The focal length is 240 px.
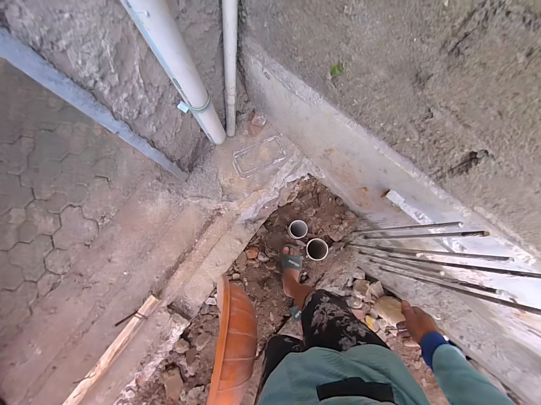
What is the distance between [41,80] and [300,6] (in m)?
0.545

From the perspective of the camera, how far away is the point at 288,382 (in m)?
0.449

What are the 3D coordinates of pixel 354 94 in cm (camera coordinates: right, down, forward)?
(23.2, -29.7, 64.8)

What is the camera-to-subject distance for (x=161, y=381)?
1187 millimetres

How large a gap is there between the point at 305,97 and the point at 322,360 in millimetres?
729

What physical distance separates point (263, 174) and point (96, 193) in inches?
30.93

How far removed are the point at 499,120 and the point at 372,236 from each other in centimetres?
91.2

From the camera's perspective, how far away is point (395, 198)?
843 millimetres

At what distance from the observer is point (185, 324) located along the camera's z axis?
1130 millimetres

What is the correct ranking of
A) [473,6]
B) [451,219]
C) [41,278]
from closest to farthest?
[473,6] → [451,219] → [41,278]

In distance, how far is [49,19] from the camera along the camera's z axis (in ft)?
1.262

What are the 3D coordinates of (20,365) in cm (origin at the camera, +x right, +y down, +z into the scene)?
(-106.9, 69.7, 100.4)

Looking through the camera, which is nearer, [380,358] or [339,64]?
[380,358]

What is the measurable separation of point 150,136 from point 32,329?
1.043 metres

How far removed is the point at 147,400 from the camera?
3.842ft

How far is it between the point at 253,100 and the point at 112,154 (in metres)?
0.725

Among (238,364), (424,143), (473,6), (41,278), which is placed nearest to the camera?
(473,6)

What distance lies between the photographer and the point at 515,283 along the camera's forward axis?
2.684 ft

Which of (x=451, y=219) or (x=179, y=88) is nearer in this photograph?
(x=179, y=88)

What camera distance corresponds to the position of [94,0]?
1.372 ft

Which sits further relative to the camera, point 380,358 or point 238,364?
point 238,364

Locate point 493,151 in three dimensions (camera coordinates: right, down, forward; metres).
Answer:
(0.476, -0.109, 0.503)

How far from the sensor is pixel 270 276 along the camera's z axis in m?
1.289
